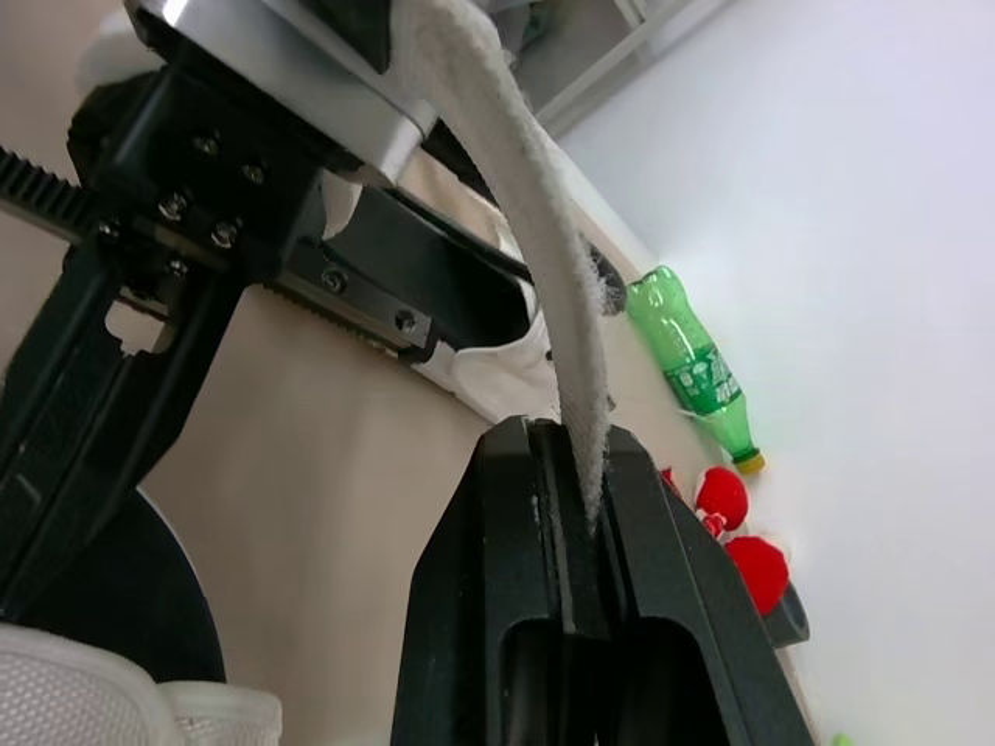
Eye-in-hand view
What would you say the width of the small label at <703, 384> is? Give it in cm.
Probably around 5.8cm.
